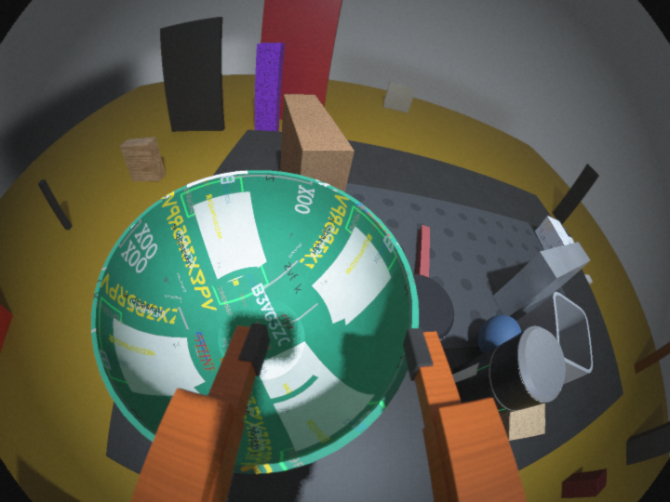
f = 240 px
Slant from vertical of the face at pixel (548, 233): 0 degrees
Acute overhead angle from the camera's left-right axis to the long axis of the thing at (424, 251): 74 degrees
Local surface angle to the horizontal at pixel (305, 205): 82 degrees
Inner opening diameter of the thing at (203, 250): 216 mm
